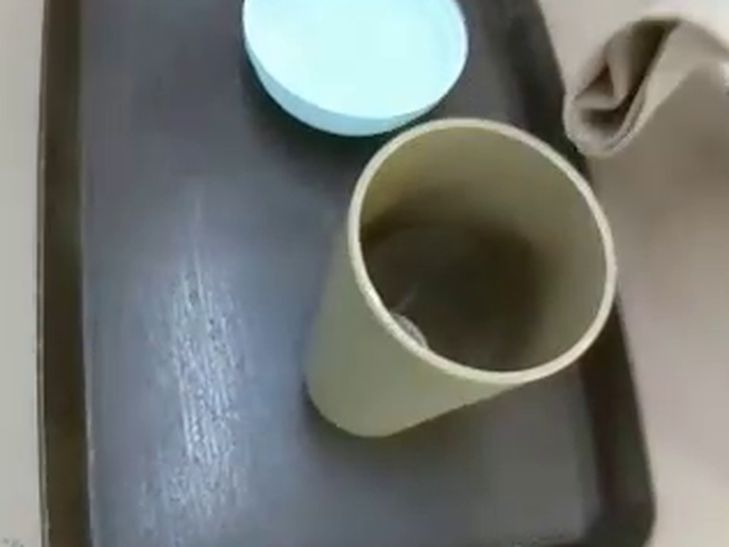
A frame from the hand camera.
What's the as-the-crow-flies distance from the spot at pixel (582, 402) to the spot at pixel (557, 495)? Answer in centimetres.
5.0 centimetres
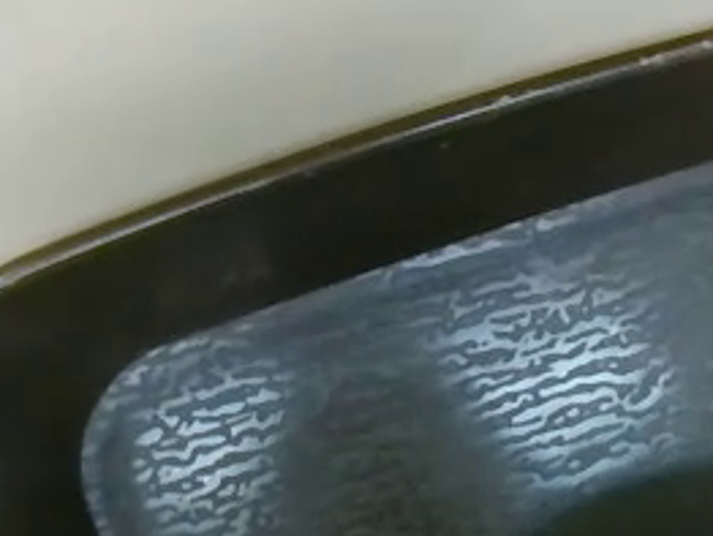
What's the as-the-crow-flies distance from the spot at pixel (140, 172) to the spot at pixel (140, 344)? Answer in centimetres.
2.6 centimetres
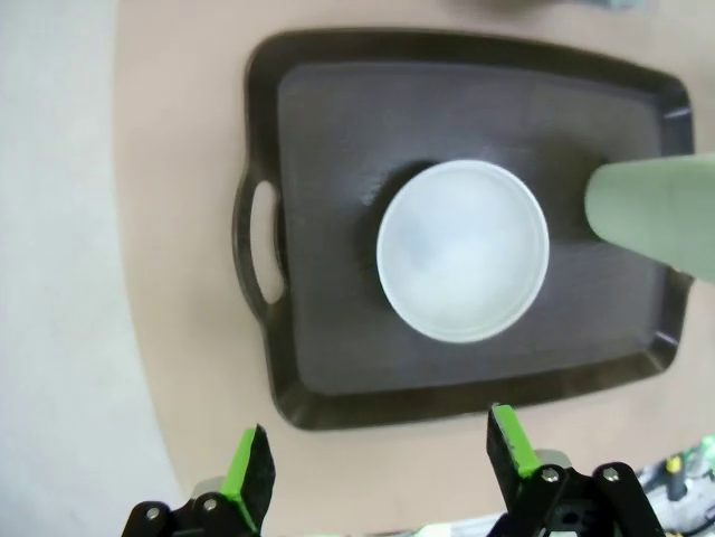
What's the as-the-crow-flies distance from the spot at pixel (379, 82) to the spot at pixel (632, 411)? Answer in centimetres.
47.0 centimetres
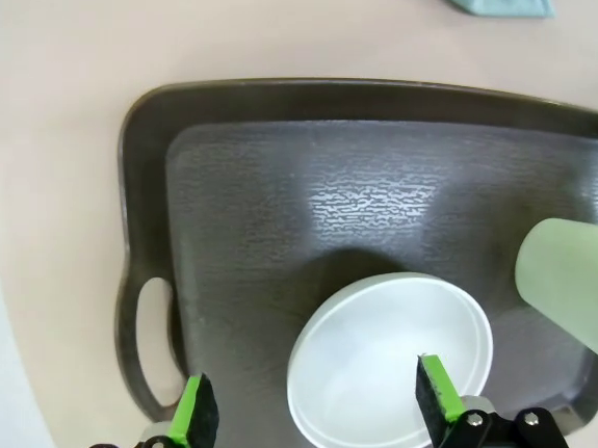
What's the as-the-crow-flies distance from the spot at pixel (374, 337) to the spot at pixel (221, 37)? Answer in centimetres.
19.5 centimetres
